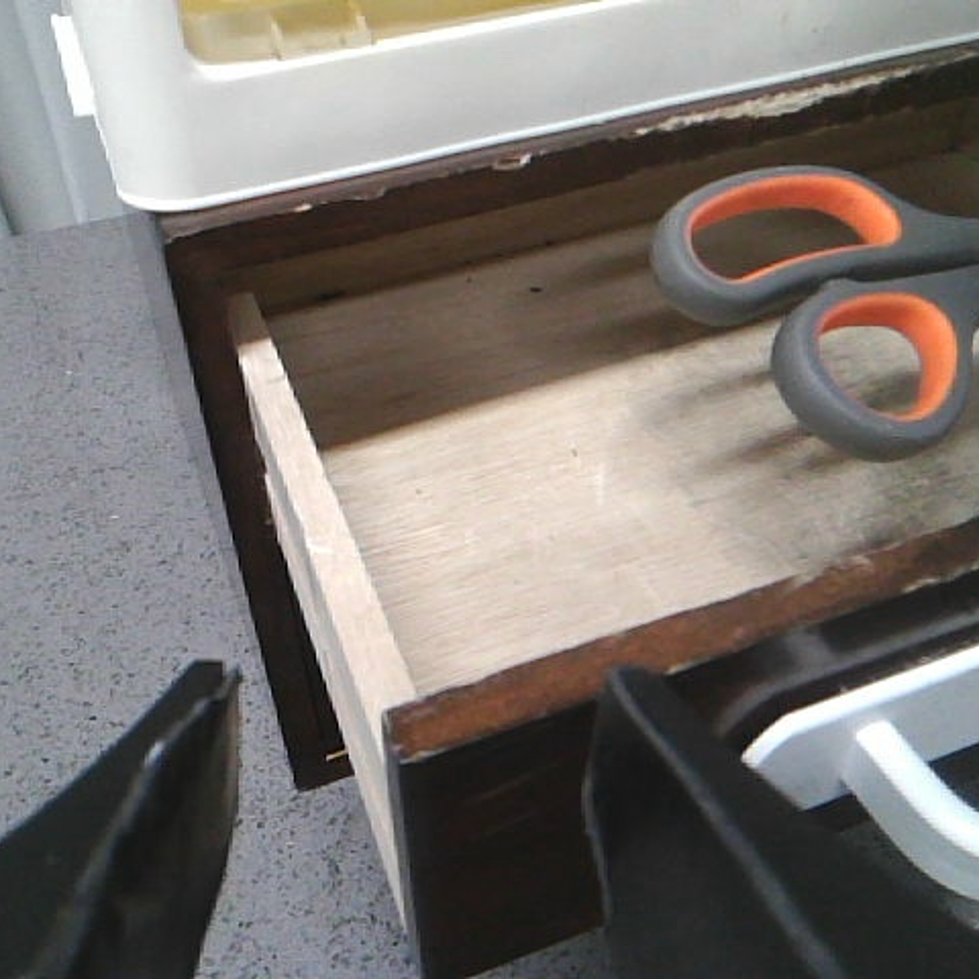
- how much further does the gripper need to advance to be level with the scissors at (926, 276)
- Still 14.2 centimetres.
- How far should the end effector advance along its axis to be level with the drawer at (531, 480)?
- About 16.5 centimetres along the axis.
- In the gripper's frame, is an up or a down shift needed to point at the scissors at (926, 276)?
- It's up in the gripper's frame.
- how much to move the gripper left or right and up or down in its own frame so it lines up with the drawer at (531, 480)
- Go 3.5 centimetres to the right and 3.6 centimetres down.
